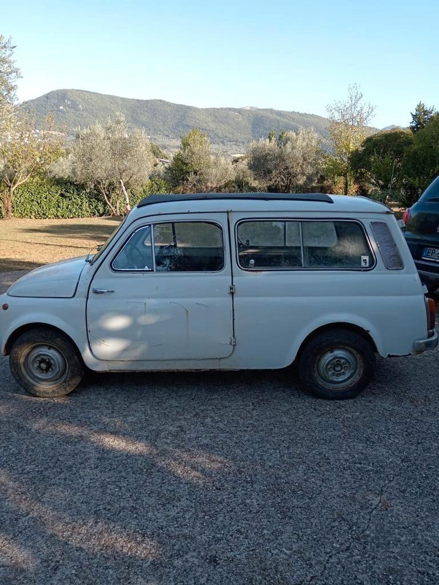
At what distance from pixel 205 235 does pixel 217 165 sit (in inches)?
1238

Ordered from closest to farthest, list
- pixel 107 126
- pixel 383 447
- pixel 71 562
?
pixel 71 562
pixel 383 447
pixel 107 126

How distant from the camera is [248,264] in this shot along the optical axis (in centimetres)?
466

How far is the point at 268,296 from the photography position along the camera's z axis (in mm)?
4609

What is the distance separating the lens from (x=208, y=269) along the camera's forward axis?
4.68 m

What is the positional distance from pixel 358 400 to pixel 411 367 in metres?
1.27

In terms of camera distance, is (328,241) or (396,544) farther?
(328,241)

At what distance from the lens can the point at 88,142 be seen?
2802cm

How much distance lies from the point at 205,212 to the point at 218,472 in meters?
2.29

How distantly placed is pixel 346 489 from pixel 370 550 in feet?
1.90

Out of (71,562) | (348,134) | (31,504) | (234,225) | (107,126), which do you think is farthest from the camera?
(348,134)

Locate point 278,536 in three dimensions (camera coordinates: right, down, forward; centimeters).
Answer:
(34, 140, 293)

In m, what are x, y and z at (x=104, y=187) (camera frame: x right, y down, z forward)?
(-7.04, -6.41, 31.11)

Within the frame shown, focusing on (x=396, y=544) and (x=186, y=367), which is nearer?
(x=396, y=544)

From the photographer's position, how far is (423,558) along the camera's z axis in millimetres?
2760

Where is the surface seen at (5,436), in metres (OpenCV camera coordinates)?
(-1.74, 1.17, 4.14)

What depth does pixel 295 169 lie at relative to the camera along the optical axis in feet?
112

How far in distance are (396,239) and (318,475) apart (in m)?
2.31

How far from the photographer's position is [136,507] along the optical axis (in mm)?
3203

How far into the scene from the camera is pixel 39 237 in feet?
66.3

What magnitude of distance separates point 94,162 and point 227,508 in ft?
89.3

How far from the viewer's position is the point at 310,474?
356 centimetres

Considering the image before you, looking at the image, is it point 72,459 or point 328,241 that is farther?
point 328,241
